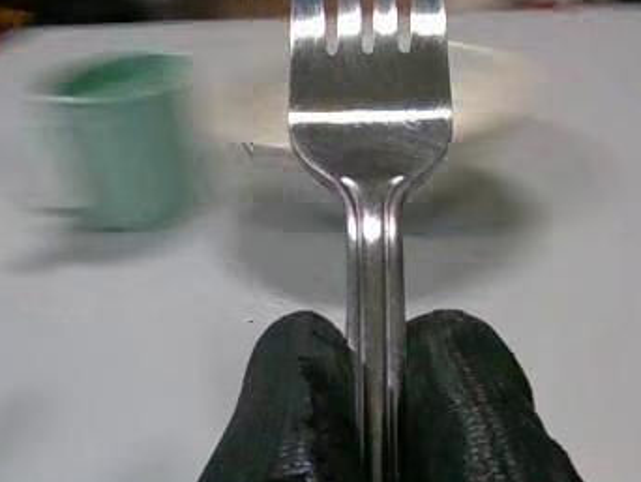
Input: Point to a silver fork, then give the depth in mm. If it isn't there, say 'missing'.
Output: (370, 87), 121mm
Input: Let me know the depth of pixel (338, 17).
Output: Maybe 126mm.
